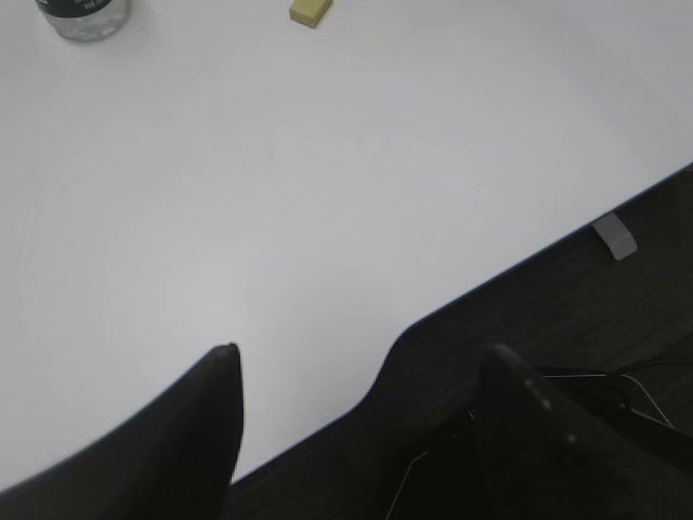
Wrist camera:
<question>Next, the distance between the spot at pixel (551,153) and the spot at pixel (446,246). [m]</question>
<answer>About 0.104 m.</answer>
<question>Does the spot at pixel (662,20) or the spot at pixel (446,246) sit farther from the camera?</question>
<answer>The spot at pixel (662,20) sits farther back.</answer>
<question>Determine whether the spot at pixel (551,153) is located at a distance greater than 0.3 m from the camera. (Y/N)</question>
<answer>Y</answer>
<question>Checking: how far is the spot at pixel (675,235) from my camera right now in m?</question>
<answer>Roughly 1.104 m.</answer>
<question>Checking: how far is the spot at pixel (323,390) from my camera right now in m?</question>
<answer>Somewhere near 0.306 m.</answer>
<question>Please report the distance between the lens and the spot at pixel (233,437). [m]</question>
<answer>Estimated at 0.112 m.</answer>
<question>What's the camera depth reading for the spot at pixel (349,488) in m?</question>
<answer>I'd say 0.915 m.</answer>
